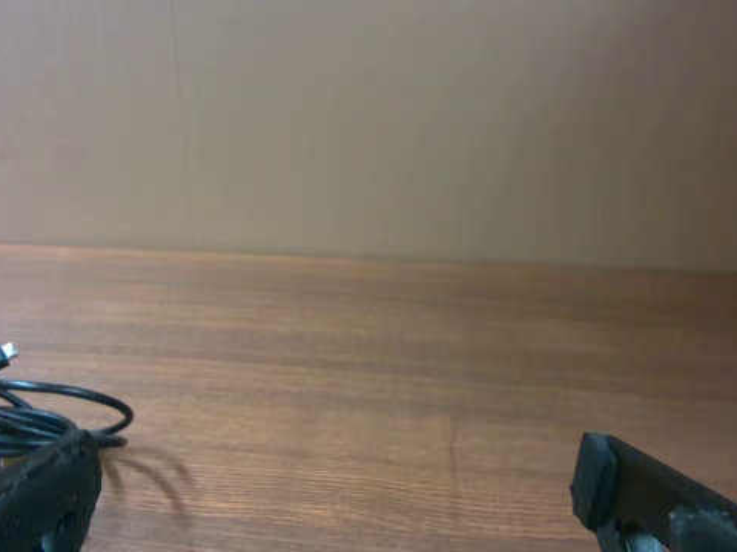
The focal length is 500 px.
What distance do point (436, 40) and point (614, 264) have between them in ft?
1.138

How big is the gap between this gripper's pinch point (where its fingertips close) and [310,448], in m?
0.261

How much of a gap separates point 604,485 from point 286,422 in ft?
0.975

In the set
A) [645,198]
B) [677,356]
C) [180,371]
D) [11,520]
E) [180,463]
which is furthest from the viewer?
[645,198]

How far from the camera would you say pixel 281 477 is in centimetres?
31.5

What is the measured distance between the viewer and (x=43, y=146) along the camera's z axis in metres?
0.581

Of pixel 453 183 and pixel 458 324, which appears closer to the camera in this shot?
pixel 458 324

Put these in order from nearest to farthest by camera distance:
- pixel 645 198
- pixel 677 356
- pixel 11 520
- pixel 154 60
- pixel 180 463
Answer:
pixel 11 520 → pixel 180 463 → pixel 677 356 → pixel 154 60 → pixel 645 198

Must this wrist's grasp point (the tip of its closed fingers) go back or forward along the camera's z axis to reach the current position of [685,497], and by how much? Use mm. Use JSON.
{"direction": "back", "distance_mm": 24}

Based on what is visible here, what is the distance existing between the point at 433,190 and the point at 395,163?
57 mm

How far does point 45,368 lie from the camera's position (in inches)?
15.81

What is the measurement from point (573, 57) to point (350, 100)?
9.30 inches

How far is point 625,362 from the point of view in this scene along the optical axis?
0.443 metres

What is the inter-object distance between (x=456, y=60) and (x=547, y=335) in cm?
29.8

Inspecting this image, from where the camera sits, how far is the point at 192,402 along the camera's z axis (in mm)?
375

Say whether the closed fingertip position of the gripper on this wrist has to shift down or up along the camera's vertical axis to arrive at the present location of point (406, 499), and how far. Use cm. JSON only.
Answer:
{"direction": "down", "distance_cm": 10.2}

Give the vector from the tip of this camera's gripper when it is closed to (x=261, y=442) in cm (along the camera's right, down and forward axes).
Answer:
(-6.9, 8.1, 24.7)

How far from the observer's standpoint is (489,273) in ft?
1.952

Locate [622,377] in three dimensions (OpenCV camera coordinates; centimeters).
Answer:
(21.2, 8.5, 42.3)

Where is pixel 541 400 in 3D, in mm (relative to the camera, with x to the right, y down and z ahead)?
(134, 97, 392)

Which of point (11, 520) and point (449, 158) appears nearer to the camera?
point (11, 520)

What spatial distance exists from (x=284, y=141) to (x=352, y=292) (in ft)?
0.631

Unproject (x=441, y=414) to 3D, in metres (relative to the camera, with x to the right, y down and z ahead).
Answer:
(0.054, 0.104, 0.375)

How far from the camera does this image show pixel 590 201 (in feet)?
1.947

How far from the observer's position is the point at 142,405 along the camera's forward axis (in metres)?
0.369

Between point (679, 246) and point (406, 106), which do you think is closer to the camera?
point (406, 106)

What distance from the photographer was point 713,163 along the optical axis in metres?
0.568
